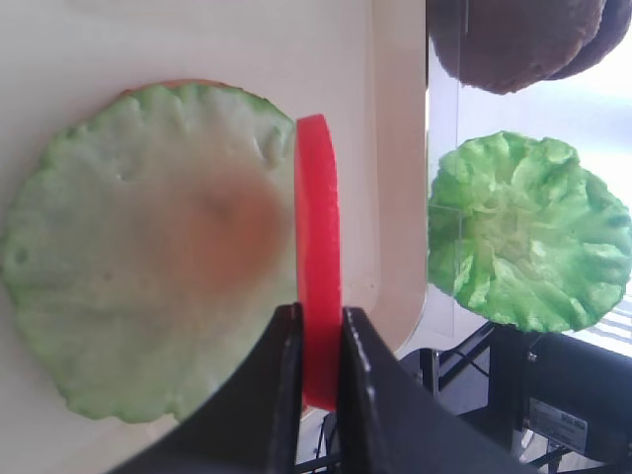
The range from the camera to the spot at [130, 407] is 16 cm.
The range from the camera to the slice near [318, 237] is 10 cm.
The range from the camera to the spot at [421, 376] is 165 cm.
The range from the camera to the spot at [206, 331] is 17 cm.
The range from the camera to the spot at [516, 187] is 27 cm.
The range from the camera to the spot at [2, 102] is 13 cm.
